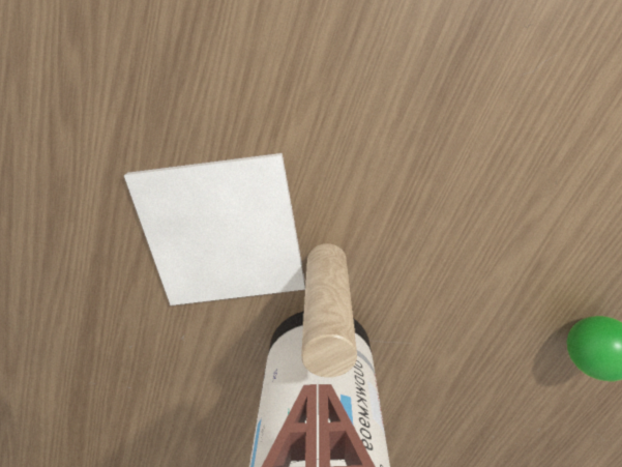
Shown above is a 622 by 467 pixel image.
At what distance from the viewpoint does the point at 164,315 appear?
265 millimetres

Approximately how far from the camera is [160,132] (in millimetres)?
214

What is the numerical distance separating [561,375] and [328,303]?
0.21 metres

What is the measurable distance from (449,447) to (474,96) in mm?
268

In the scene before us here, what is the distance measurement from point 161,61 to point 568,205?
0.23 meters

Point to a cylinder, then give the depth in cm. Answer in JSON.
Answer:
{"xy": [328, 314], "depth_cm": 17.8}

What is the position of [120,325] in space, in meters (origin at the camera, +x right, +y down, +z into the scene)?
(-0.122, 0.059, 0.269)

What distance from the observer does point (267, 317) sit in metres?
0.26

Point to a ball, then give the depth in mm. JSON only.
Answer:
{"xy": [604, 348], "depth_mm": 229}

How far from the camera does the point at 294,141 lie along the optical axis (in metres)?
0.21

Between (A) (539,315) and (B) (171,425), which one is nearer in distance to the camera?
(A) (539,315)

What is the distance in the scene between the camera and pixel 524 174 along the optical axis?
218mm

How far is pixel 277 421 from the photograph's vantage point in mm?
192

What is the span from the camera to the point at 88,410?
0.30m

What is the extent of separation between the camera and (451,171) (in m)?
0.22

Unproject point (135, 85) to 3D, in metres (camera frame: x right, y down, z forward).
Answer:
(-0.086, -0.073, 0.205)

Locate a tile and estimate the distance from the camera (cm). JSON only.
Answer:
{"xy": [219, 228], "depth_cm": 23.2}

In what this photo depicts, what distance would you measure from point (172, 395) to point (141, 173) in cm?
16.6
